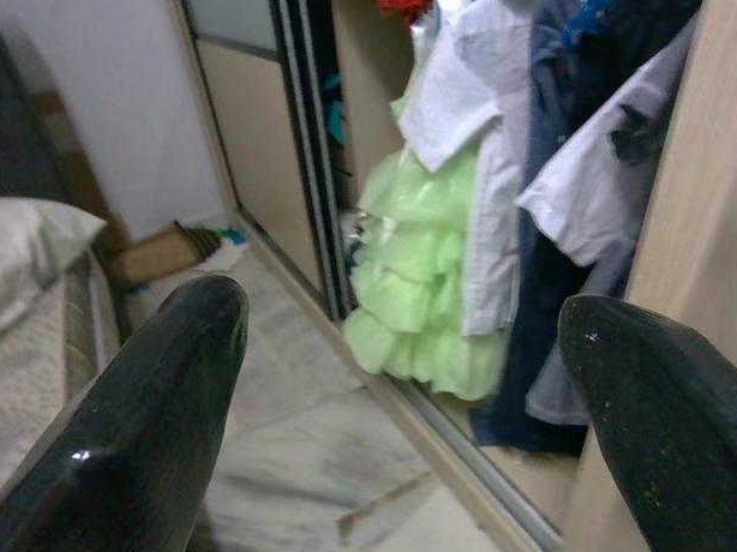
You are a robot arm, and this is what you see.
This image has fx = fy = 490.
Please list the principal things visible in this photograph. The photograph shows hanging clothes, a wardrobe with a sliding door, a tiled floor, part of what appears to be a bed, and two dark gripper fingers.
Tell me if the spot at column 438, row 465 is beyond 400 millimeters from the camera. yep
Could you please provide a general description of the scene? The scene shows a room with an open wardrobe in which several garments hang, including a pale green tiered one. A light, marbled floor lies in front of it, with what appears to be part of a bed on the left and some items near the far wall. Two dark gripper fingers extend into view from the lower edges.
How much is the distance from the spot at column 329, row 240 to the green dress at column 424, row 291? roughly 412 millimeters
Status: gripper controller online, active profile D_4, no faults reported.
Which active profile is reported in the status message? Profile D_4.
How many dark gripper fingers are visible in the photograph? Two gripper fingers.
